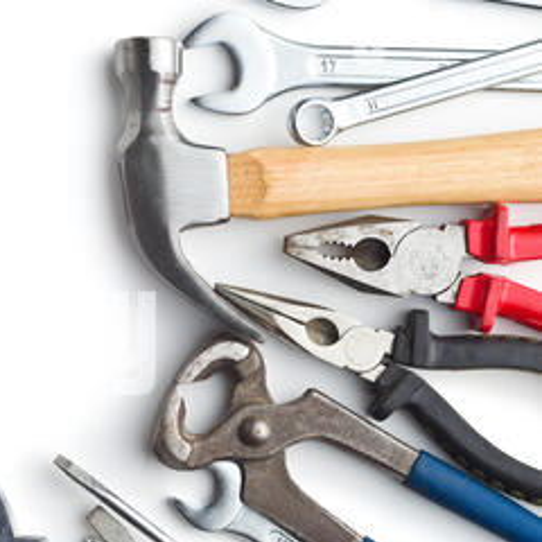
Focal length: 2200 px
distance camera to the metal tool head @ x=168, y=172: 33.8 inches
measured depth of the point at x=222, y=362: 34.5 inches
d(the point at x=306, y=59, the metal tool head @ x=168, y=172): 3.1 inches
straight-line distance the point at x=366, y=141 to the point at x=222, y=362: 4.4 inches
the point at x=493, y=242 distance to camera: 34.7 inches
